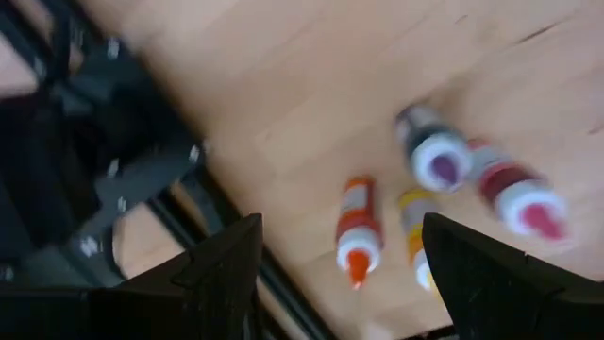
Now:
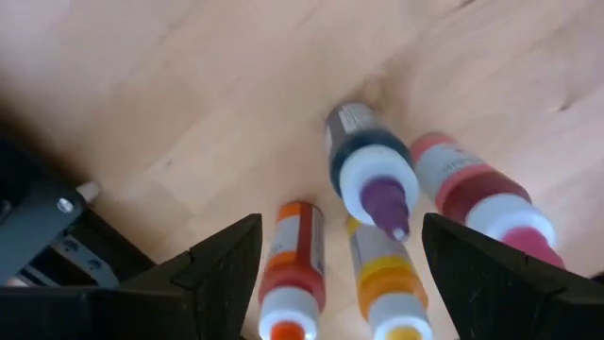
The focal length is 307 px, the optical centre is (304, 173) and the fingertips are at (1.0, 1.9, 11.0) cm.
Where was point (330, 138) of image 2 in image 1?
[407, 129]
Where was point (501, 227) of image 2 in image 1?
[521, 203]
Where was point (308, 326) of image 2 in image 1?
[374, 255]
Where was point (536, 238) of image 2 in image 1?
[548, 210]
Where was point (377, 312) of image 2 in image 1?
[421, 257]
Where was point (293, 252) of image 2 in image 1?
[363, 208]
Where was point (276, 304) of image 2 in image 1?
[352, 238]
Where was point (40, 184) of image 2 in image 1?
[178, 135]
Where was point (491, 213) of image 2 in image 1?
[515, 194]
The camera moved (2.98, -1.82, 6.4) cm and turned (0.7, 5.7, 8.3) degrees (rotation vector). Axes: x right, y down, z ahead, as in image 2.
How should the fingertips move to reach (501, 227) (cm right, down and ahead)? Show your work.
Same point in image 1: (521, 203)
Lens distortion: small
Corrected for the turn = (521, 203) rotated by (-0.7, -5.7, -8.3) degrees = (480, 177)
Shift in y = 177 - 227 = -50 px
Pixels from centre = 177 - 173 = 4 px
Depth = (focal length * move down - pixels from centre * move ahead) / shift = (307 * (-1.82) - 4 * 6.4) / (-50) = (-558.74 - 25.6) / (-50) = -584.34 / (-50) = 11.7 cm
Right of the camera = (x - centre x) * depth / focal length = (501 - 304) * 11.7 / 307 = 7.5 cm
Down from the camera = (y - centre y) * depth / focal length = (227 - 173) * 11.7 / 307 = 2.1 cm
From the fingertips = (right, down, depth) - fingertips = (7.5, 2.1, 11.7) - (1.0, 1.9, 11.0) = (6.5, 0.2, 0.7) cm
Would closing now pinch that exact spot? no
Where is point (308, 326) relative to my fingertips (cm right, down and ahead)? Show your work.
Same point in image 1: (374, 255)
Lens distortion: small
Corrected for the turn = (374, 255) rotated by (-0.7, -5.7, -8.3) degrees = (354, 249)
Shift in y = 249 - 326 = -77 px
Pixels from centre = 249 - 173 = 76 px
Depth = (focal length * move down - pixels from centre * move ahead) / shift = (307 * (-1.82) - 76 * 6.4) / (-77) = (-558.74 - 486.4) / (-77) = -1045.14 / (-77) = 13.6 cm
Right of the camera = (x - centre x) * depth / focal length = (308 - 304) * 13.6 / 307 = 0.2 cm
Down from the camera = (y - centre y) * depth / focal length = (326 - 173) * 13.6 / 307 = 6.8 cm
From the fingertips = (right, down, depth) - fingertips = (0.2, 6.8, 13.6) - (1.0, 1.9, 11.0) = (-0.8, 4.9, 2.6) cm
Would closing now pinch that exact spot? no
